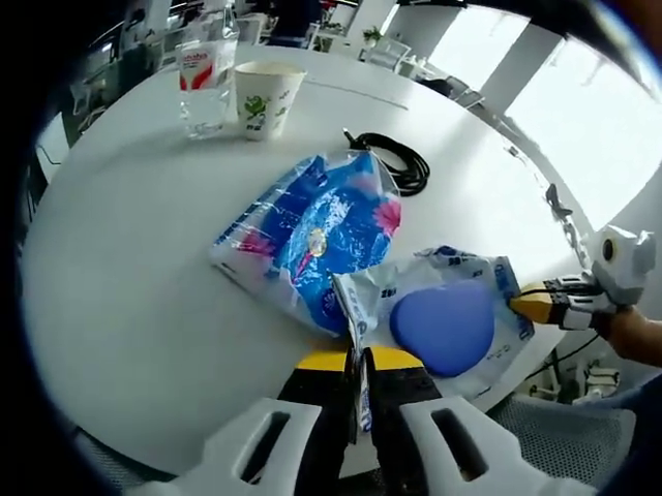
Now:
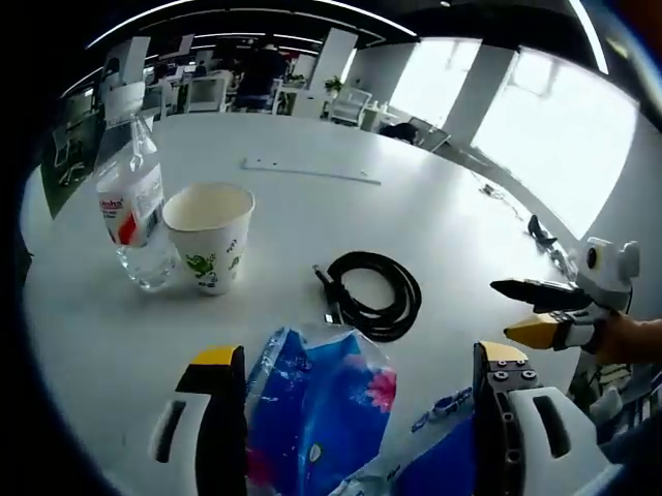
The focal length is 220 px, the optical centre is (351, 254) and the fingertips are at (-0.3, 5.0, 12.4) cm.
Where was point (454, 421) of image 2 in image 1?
[454, 274]
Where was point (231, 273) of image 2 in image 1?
[275, 120]
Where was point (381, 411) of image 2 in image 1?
[384, 232]
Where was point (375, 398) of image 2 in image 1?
[380, 221]
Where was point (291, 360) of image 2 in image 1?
[312, 175]
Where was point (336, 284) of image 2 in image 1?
[360, 143]
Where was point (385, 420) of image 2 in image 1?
[385, 242]
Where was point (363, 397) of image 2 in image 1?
[369, 216]
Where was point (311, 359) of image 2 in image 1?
[328, 177]
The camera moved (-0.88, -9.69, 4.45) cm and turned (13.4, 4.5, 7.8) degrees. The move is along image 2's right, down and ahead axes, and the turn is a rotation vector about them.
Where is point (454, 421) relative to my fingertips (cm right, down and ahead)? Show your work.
Match in image 1: (454, 274)
Lens distortion: too large to triangulate
Depth by eye ≈ 13.7 cm
Right of the camera ≈ 9.2 cm
Down from the camera ≈ 14.8 cm
From the fingertips = (right, down, depth) - fingertips = (9.2, 14.8, 13.7) - (-0.3, 5.0, 12.4) = (9.5, 9.8, 1.3) cm
Between the fingers? no
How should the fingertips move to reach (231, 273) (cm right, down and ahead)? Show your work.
Match in image 1: (275, 120)
Lens distortion: too large to triangulate
Depth by eye ≈ 16.5 cm
Right of the camera ≈ -10.1 cm
Down from the camera ≈ 1.6 cm
From the fingertips = (right, down, depth) - fingertips = (-10.1, 1.6, 16.5) - (-0.3, 5.0, 12.4) = (-9.8, -3.4, 4.1) cm
Between the fingers? no
